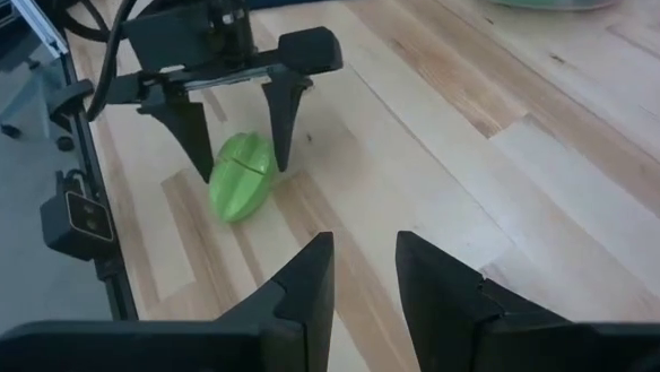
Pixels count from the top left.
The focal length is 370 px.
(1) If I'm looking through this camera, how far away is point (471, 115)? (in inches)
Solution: ~12.4 in
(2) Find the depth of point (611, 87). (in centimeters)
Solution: ~29.9 cm
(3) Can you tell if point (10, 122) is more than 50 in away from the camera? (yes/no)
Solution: yes
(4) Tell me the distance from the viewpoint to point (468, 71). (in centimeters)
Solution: ~33.8 cm
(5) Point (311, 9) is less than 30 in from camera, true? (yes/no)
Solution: yes
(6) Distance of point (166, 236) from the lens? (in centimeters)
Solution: ~32.8 cm
